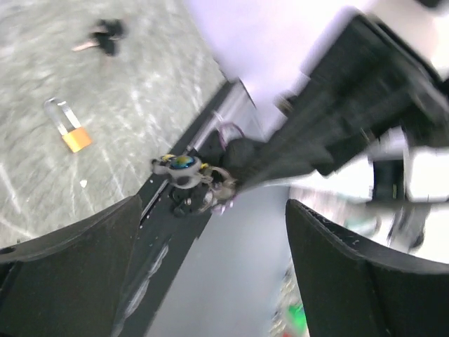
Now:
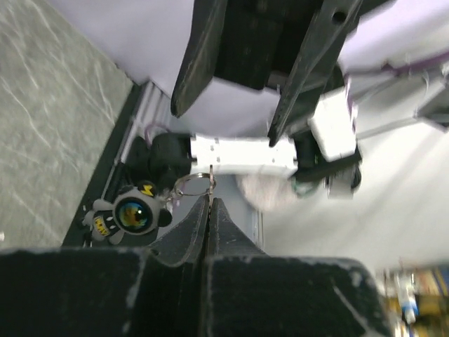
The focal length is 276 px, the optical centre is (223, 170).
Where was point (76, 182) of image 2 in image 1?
[153, 155]
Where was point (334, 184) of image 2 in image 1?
[396, 238]
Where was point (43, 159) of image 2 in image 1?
[134, 126]
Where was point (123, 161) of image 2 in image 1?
[196, 148]
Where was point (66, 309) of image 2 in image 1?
on the gripper
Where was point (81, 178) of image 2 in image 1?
[157, 153]
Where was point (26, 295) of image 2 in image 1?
on the gripper
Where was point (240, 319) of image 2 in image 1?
on the gripper
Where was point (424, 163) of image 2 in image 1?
out of view
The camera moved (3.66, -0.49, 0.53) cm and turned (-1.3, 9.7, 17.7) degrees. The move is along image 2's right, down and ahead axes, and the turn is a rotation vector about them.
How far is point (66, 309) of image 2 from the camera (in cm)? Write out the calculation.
Match in image 1: it moves with the camera, so can't triangulate
Depth ≈ 3.0 cm
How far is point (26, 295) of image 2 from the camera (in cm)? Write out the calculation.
Match in image 1: it moves with the camera, so can't triangulate
Depth ≈ 3.1 cm
